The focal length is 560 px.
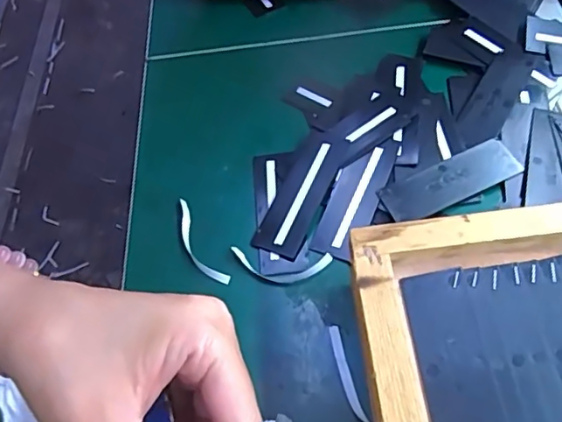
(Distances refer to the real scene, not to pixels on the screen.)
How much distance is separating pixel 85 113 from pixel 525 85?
135.9cm

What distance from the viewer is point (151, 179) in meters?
0.389

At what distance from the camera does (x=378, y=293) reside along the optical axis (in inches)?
10.14

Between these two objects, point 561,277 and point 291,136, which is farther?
point 291,136

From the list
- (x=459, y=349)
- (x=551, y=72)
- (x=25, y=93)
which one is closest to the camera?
(x=459, y=349)

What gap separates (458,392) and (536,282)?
6.5 centimetres

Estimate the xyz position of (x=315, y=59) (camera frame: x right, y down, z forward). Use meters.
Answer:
(0.028, -0.121, 0.444)

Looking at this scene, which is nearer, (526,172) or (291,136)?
(526,172)

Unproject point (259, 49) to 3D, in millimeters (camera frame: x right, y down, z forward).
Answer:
(-18, -131, 456)

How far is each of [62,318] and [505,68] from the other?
0.343 m

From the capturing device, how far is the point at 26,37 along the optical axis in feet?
5.874

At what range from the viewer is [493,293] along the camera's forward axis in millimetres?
261

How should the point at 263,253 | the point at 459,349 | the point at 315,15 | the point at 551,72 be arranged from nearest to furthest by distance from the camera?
the point at 459,349
the point at 263,253
the point at 551,72
the point at 315,15

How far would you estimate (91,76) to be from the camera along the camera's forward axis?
1.603 metres

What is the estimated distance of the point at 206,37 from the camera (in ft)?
1.547

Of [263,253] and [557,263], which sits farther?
[263,253]

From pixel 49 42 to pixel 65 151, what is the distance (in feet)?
1.349

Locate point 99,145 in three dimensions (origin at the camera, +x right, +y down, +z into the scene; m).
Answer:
(-0.482, -0.173, 1.509)

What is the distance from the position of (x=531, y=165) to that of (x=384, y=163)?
0.094 metres

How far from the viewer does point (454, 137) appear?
0.374 m

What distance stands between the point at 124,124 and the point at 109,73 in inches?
7.36

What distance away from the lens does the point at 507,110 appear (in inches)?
15.07

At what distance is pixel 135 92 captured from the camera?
1.546 m
